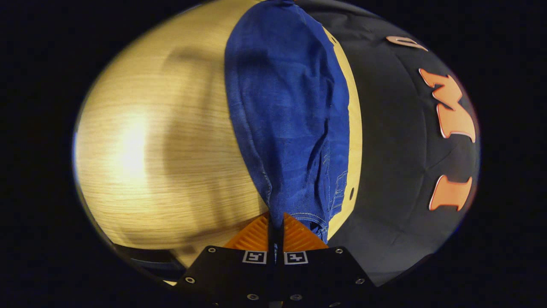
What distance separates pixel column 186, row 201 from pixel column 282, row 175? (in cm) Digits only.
9.0
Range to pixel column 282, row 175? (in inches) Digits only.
5.2
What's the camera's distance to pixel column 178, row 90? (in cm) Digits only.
7.0
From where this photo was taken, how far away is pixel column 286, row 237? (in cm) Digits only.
9.0
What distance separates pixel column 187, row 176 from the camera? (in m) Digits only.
0.084
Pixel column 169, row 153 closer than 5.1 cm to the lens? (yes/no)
No
